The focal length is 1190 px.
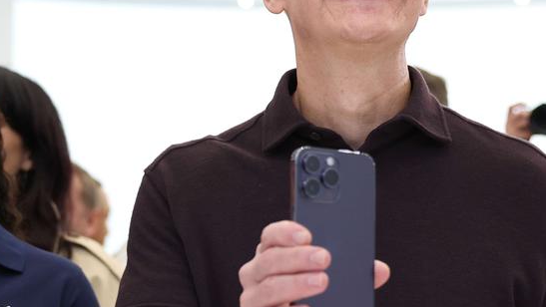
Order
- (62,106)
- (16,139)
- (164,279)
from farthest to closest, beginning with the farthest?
(62,106), (16,139), (164,279)

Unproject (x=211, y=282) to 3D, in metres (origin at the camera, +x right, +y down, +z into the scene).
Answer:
(-0.09, 0.18, 1.63)

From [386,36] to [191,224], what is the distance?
379 millimetres

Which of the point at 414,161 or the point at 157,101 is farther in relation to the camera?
the point at 157,101

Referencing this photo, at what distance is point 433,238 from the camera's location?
5.33 ft

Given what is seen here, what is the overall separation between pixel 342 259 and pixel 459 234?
35cm

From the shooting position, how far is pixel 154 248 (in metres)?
1.64

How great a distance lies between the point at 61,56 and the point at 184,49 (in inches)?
45.0

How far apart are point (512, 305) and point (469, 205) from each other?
146mm

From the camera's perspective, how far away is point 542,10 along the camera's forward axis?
35.6ft

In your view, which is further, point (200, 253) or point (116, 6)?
point (116, 6)

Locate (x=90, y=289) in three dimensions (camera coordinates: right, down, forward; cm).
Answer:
(-36, 27, 229)

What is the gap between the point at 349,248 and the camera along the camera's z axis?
1340 millimetres

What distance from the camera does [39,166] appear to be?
3179mm

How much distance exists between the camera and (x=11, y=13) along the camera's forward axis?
9138 millimetres

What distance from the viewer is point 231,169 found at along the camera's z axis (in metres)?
1.69

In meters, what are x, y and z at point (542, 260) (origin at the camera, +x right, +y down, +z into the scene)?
(0.37, 0.15, 1.65)

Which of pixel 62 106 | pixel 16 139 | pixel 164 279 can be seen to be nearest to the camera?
pixel 164 279

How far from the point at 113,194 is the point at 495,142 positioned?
9.05 metres

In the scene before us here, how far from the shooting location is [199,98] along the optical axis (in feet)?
35.5

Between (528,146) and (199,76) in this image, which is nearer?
(528,146)

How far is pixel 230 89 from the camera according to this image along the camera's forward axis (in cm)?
1088

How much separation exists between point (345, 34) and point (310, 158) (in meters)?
0.37
